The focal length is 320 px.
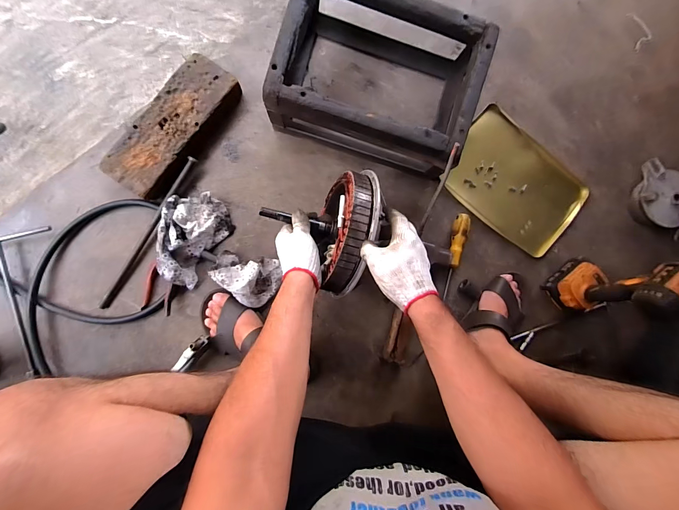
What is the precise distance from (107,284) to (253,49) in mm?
571

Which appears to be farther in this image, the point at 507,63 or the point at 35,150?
the point at 507,63

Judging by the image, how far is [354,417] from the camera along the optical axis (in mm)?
662

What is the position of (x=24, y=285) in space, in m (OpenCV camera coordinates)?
(-0.616, 0.059, 0.617)

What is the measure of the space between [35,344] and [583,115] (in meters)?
1.27

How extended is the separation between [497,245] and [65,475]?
0.76 meters

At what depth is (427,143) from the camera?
0.53m

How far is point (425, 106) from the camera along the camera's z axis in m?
0.70

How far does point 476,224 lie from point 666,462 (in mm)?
487

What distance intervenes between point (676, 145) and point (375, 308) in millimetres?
853

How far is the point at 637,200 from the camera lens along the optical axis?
0.72 meters

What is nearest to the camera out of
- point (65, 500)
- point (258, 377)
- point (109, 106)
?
point (65, 500)

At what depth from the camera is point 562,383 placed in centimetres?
44.3

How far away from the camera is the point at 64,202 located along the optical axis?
63.4 centimetres

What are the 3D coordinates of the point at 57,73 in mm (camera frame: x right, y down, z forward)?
(-598, -385, 671)

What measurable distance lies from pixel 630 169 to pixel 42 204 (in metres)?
1.30

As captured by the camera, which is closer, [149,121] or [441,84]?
[149,121]

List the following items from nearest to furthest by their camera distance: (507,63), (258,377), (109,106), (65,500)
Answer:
(65,500) → (258,377) → (109,106) → (507,63)

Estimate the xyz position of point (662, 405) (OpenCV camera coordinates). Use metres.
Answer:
(0.354, 0.165, 0.346)

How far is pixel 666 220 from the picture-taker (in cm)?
70.4

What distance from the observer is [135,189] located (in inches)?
23.19

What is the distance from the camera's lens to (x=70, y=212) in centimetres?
63.4

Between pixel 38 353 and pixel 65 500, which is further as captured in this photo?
pixel 38 353
